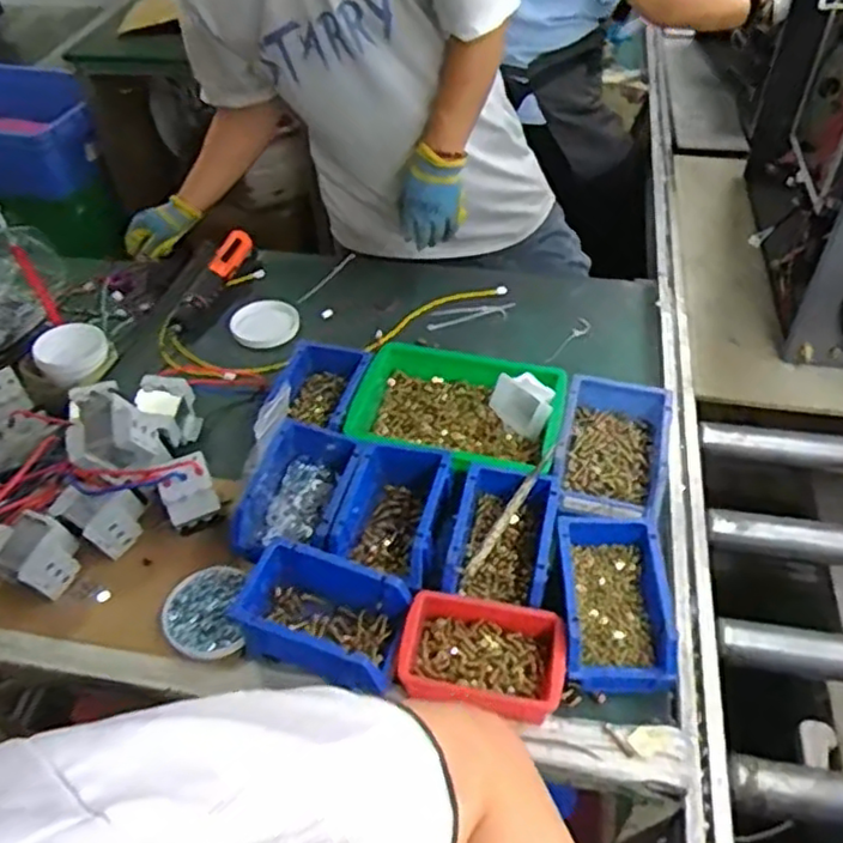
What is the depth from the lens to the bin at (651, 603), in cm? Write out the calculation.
Opposite edges: (610, 519), (625, 694)
True size across the line of sight ~ 17.6 cm
Apparent size = sqrt((625 - 610)**2 + (694 - 519)**2) = 176 px
Focal length ~ 750 px
Distance from the camera = focal length * true size / apparent size = 750 * 17.6 / 176 = 75.0 cm
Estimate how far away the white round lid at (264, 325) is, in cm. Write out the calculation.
Opposite edges: (228, 324), (300, 324)
True size across the line of sight ~ 11.0 cm
Apparent size = 300 - 228 = 72 px
Distance from the camera = focal length * true size / apparent size = 750 * 11.0 / 72 = 114.6 cm
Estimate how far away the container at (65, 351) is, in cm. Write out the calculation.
Opposite edges: (31, 353), (109, 353)
True size across the line of sight ~ 10.9 cm
Apparent size = 109 - 31 = 78 px
Distance from the camera = focal length * true size / apparent size = 750 * 10.9 / 78 = 104.8 cm
